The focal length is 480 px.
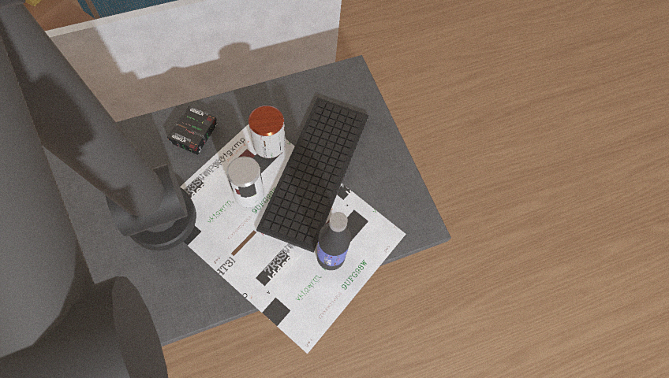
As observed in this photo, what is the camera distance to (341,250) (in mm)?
880

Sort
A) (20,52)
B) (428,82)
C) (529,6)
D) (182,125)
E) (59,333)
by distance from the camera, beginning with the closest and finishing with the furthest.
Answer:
(59,333), (20,52), (182,125), (428,82), (529,6)

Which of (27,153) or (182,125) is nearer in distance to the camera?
(27,153)

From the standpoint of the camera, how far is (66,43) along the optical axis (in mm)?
1085

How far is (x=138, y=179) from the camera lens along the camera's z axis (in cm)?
74.4

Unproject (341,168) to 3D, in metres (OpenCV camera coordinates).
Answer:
(0.015, -0.047, 1.083)

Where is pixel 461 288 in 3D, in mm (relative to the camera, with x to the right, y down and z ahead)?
(436, 344, 1669)

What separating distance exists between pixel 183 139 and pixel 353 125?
1.259ft

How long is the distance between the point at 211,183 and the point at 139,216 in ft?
0.706

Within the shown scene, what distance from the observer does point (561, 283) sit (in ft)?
5.571

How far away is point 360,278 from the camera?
100.6 cm

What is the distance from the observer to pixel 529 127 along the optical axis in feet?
6.376

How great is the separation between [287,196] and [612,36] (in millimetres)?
1875

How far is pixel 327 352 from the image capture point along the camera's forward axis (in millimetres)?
1560

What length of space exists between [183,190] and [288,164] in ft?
0.759

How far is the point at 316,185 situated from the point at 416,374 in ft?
2.724

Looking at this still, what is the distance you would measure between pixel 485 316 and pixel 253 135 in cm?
106.8

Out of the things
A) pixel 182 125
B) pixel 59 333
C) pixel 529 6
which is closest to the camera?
pixel 59 333

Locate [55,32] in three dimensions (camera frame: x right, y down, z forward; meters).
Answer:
(-0.609, -0.342, 1.059)

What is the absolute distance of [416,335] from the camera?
1599mm

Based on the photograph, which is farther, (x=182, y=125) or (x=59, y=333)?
(x=182, y=125)

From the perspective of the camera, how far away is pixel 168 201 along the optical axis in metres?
0.888
